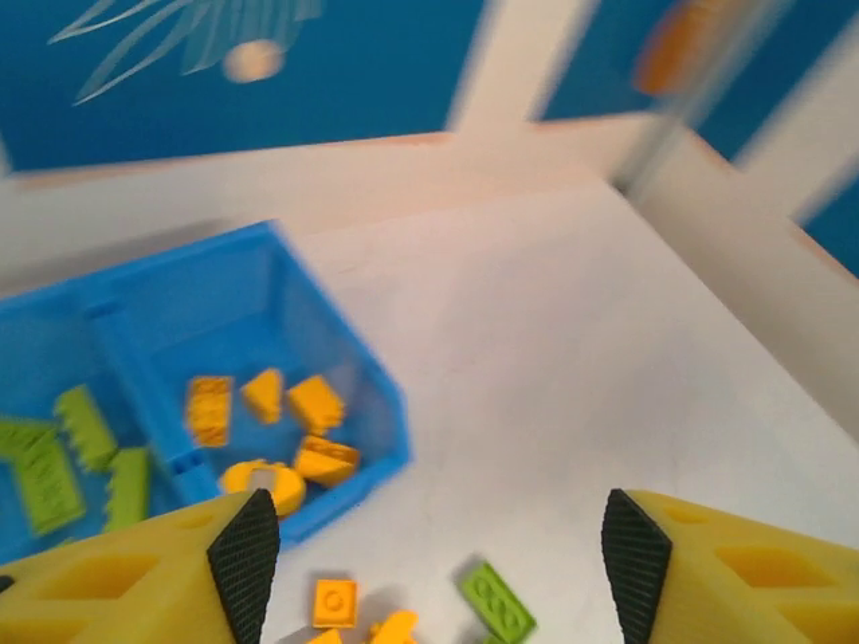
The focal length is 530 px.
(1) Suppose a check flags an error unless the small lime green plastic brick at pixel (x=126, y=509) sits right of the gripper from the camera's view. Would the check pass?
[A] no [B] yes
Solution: A
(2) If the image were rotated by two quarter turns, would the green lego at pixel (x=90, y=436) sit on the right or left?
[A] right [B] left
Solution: A
